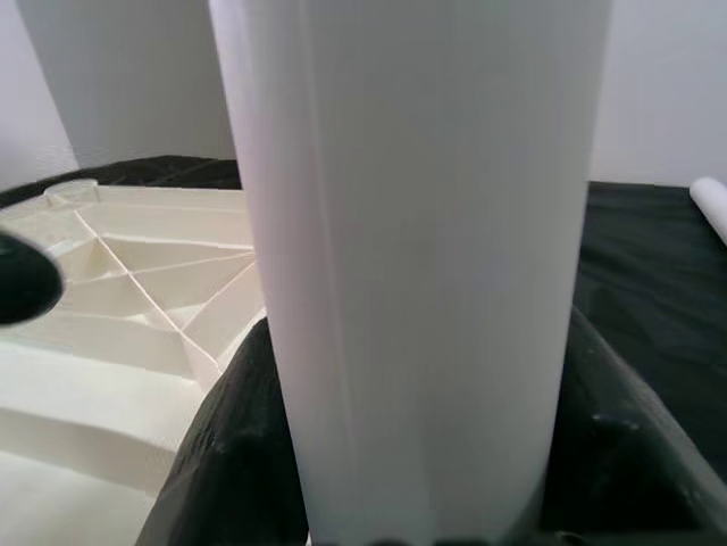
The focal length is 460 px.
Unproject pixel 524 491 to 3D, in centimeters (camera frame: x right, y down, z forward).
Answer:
(2.1, 3.0, 6.0)

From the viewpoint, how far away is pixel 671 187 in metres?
0.510

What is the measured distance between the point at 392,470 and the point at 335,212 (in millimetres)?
32

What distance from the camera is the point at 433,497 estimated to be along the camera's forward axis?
5.8cm

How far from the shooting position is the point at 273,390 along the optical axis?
0.205 feet

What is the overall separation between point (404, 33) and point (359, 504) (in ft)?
0.184

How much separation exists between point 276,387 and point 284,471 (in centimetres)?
1.1

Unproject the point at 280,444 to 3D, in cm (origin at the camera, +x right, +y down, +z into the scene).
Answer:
(-1.1, 2.3, 6.0)

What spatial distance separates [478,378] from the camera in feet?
0.177

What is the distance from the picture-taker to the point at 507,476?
2.29 inches

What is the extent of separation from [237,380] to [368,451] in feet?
0.069

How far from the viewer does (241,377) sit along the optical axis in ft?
0.213

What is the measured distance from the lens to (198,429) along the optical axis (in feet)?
0.200

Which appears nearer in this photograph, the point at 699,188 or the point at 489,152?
the point at 489,152

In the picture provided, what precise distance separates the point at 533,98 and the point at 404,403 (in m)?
0.037

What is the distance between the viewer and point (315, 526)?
66 mm

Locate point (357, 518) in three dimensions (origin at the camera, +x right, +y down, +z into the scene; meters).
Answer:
(-0.001, 0.033, 0.061)

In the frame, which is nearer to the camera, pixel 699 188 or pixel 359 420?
pixel 359 420

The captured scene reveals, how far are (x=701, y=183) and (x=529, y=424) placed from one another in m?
0.558

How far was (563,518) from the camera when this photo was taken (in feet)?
0.204

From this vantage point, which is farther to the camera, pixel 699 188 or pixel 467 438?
pixel 699 188
